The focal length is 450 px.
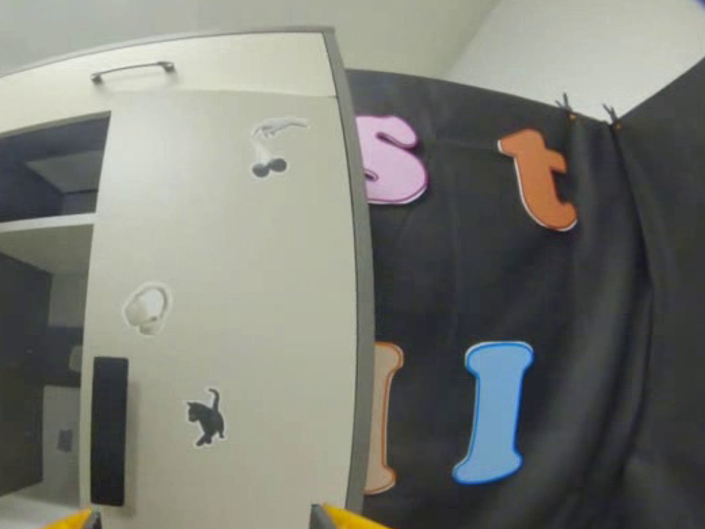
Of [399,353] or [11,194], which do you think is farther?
[399,353]

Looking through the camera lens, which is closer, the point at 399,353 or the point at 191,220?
the point at 191,220

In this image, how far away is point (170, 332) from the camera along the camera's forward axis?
15.40 inches

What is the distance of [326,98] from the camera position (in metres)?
0.522

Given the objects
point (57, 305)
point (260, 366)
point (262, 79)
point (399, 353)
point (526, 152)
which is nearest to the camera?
point (260, 366)

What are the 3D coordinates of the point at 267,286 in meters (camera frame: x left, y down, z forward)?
(0.085, 0.025, 0.430)

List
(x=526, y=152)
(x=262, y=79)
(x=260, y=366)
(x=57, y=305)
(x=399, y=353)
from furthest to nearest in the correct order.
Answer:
(x=526, y=152) → (x=399, y=353) → (x=57, y=305) → (x=262, y=79) → (x=260, y=366)

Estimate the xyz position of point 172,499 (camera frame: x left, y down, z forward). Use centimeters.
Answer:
(16.3, 26.4, 34.2)

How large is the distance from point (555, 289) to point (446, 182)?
0.362 metres

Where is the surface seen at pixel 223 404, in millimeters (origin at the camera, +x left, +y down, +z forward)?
(121, 154, 384)

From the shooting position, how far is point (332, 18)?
2.022m

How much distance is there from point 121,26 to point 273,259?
2.121 metres

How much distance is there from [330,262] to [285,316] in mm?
80

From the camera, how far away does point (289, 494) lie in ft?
1.228

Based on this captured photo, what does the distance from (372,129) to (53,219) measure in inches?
28.57

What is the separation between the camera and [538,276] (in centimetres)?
94.2

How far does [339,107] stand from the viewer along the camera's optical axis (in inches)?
20.66

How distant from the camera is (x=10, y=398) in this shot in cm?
50.1

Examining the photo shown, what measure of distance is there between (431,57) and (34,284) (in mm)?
2564

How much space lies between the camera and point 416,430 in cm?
81.7

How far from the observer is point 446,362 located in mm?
859

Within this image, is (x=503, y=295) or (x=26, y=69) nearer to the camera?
(x=26, y=69)

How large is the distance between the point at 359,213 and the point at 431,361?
0.491 m
